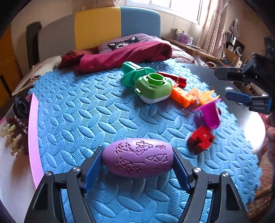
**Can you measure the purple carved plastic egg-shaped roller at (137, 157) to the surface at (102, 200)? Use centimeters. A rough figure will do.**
About 7 centimeters.

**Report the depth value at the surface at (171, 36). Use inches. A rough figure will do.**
About 39 inches from the camera.

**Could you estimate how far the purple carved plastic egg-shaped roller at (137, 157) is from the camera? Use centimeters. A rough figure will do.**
9 centimeters, roughly.

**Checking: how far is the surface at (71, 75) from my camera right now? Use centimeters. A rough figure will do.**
About 24 centimeters from the camera.

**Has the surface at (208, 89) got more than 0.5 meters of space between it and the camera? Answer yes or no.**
No.

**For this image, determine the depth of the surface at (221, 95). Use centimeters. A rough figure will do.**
Somewhere near 25 centimeters.

